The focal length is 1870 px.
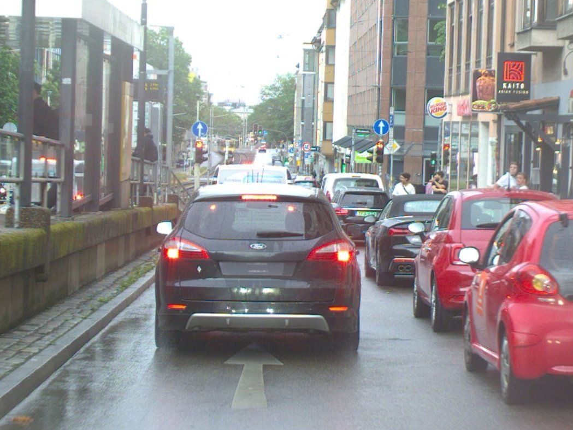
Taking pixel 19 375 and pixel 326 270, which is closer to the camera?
pixel 19 375

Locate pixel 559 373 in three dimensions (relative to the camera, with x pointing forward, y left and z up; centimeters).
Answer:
(1275, -186, -108)

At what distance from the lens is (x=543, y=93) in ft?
124

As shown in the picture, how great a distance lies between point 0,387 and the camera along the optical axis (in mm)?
12510

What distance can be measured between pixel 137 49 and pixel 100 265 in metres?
6.42

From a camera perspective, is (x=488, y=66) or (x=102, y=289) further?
(x=488, y=66)

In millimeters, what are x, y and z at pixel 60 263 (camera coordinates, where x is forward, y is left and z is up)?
(18286, 2202, -466)

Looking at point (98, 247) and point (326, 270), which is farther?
point (98, 247)

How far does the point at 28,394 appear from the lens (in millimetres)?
12462

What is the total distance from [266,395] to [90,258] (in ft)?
28.3

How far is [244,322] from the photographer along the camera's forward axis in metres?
15.3

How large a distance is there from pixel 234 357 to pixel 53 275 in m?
3.63

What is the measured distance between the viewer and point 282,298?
50.2 feet

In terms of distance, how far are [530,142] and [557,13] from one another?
6901mm

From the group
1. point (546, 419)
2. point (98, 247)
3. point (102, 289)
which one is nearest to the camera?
point (546, 419)

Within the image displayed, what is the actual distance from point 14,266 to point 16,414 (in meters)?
3.42

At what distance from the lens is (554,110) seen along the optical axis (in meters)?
34.7

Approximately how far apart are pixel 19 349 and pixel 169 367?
4.09 feet

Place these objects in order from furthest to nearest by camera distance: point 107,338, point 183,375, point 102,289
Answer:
point 102,289
point 107,338
point 183,375

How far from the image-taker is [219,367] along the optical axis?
15.6 meters

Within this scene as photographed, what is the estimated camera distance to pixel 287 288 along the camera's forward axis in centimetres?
1531

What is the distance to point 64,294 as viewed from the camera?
19511mm

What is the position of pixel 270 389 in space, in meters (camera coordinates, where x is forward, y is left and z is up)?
(14.58, 0.12, -1.35)
